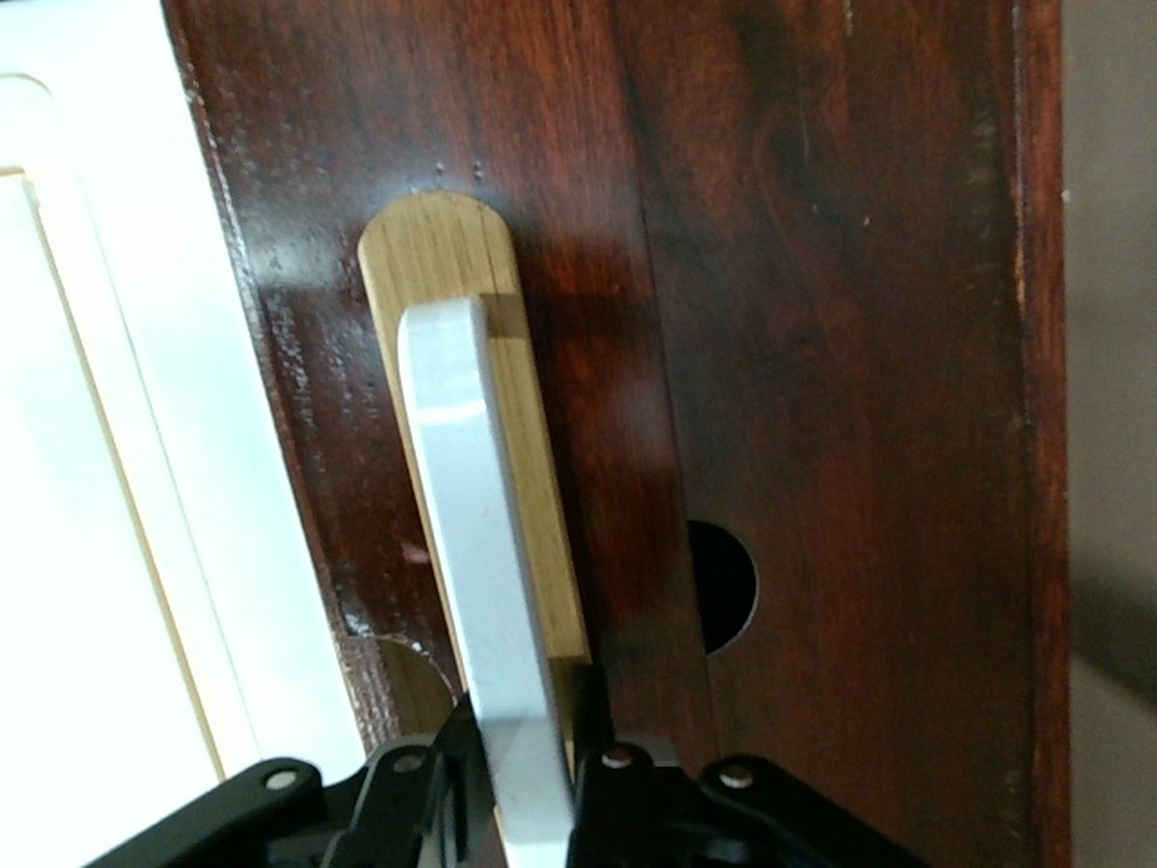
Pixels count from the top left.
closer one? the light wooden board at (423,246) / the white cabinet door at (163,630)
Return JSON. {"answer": "light wooden board"}
